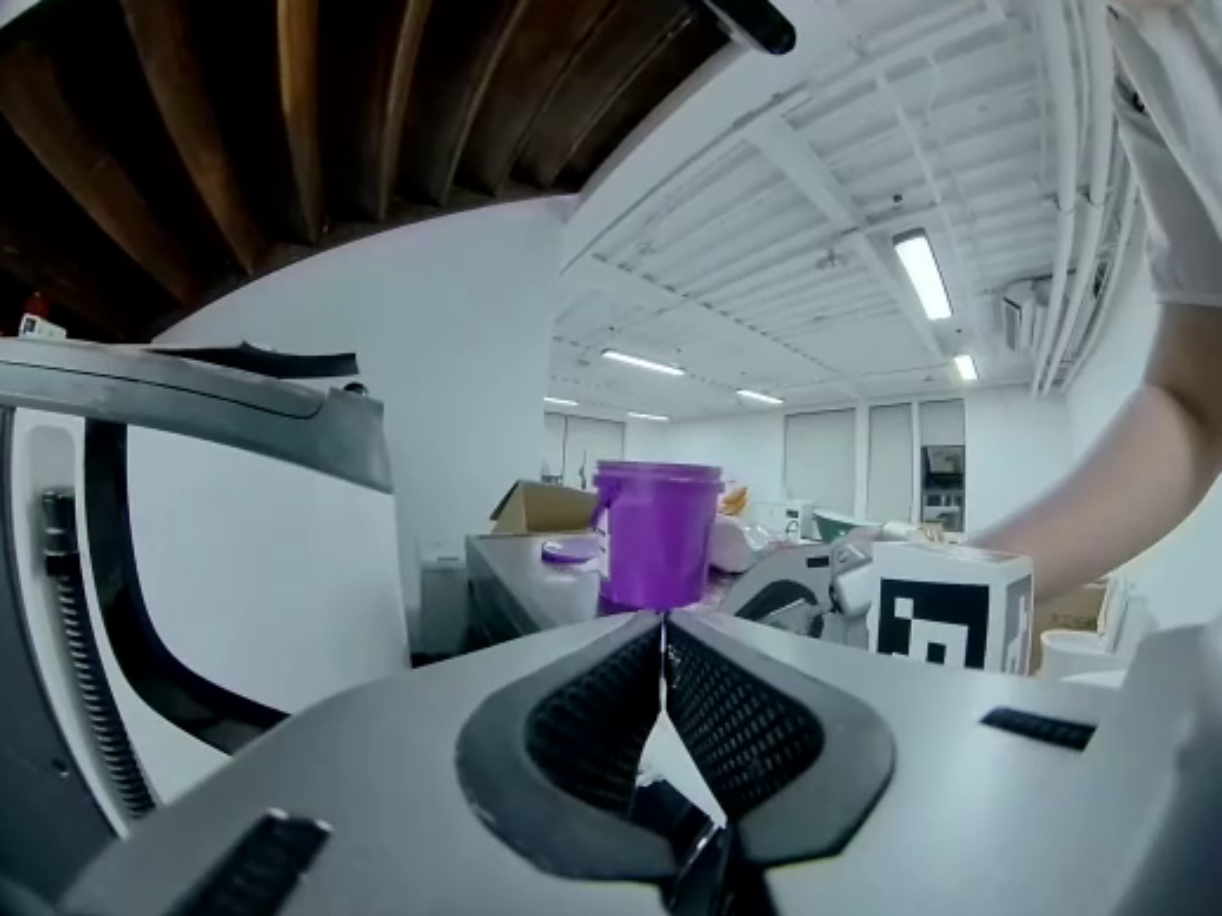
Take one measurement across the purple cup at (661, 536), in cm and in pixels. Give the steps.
Physical span: about 12.2 cm
Endpoints: (606, 536), (709, 536)
Span in the image = 709 - 606 = 103 px
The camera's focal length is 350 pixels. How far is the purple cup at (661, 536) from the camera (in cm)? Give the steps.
Distance from the camera = focal length * physical span / span in the image = 350 * 12.2 / 103 = 41.5 cm
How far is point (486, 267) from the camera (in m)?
1.460
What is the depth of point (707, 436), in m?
4.655
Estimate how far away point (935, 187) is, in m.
1.503
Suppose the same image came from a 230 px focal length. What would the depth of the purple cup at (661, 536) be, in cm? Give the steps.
Distance from the camera = focal length * physical span / span in the image = 230 * 12.2 / 103 = 27.2 cm
